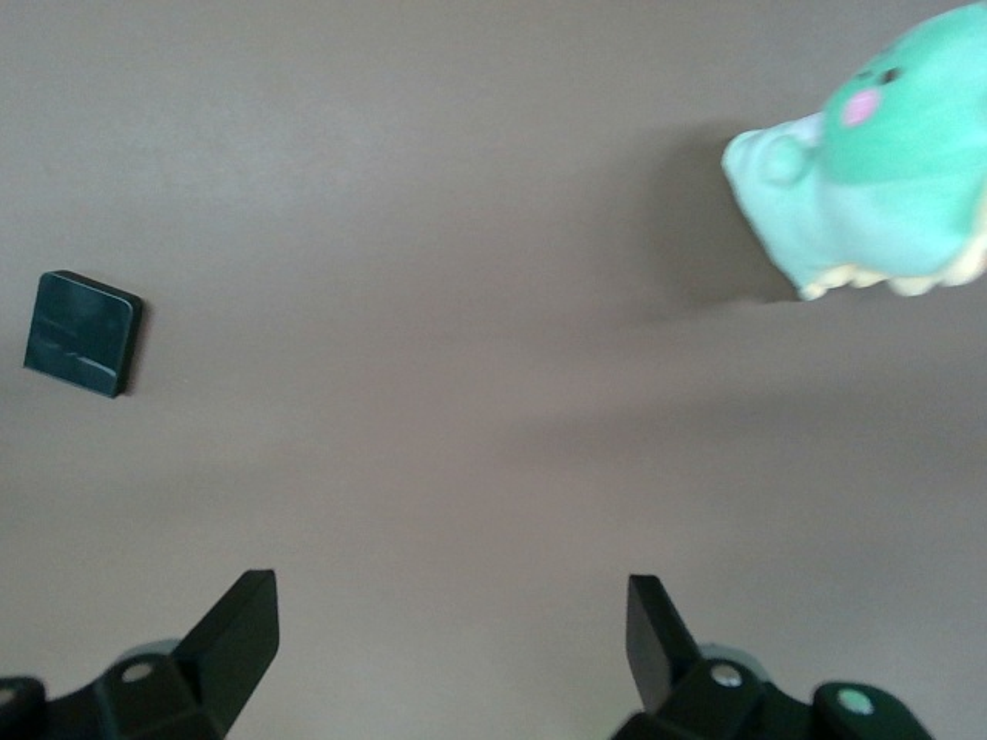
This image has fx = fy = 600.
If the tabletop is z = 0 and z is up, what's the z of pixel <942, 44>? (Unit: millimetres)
163
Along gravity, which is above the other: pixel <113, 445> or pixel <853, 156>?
pixel <853, 156>
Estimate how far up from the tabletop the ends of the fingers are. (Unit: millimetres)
325
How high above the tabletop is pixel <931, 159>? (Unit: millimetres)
174
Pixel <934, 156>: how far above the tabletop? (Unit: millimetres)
174
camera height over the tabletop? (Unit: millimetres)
470
